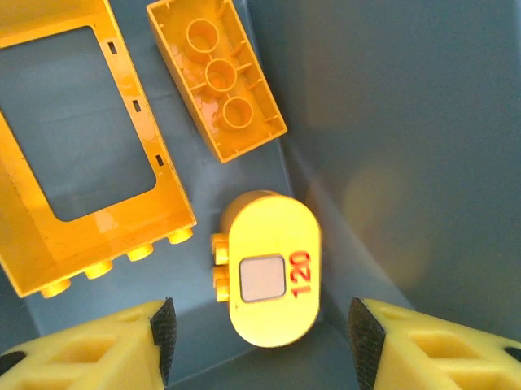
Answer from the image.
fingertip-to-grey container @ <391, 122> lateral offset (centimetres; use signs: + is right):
3
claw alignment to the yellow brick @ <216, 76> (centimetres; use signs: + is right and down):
[-2, -6]
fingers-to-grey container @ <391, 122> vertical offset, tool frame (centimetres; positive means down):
-5
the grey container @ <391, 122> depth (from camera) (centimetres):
8
